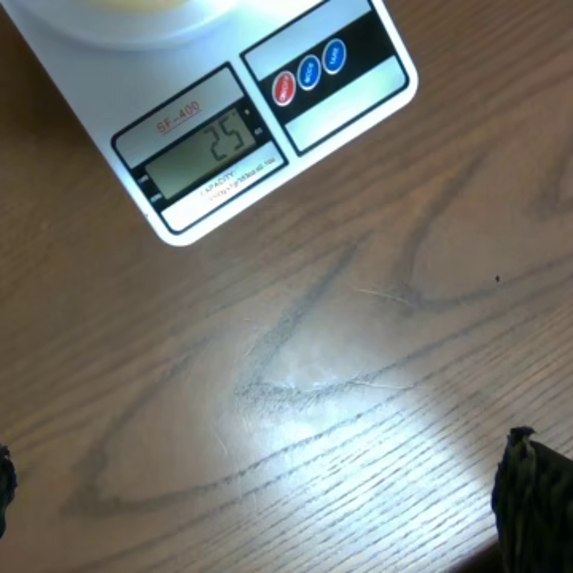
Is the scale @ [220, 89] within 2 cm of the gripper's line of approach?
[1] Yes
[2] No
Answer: 2
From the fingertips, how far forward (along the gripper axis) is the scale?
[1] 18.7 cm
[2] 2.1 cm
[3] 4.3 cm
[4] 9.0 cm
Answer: 1
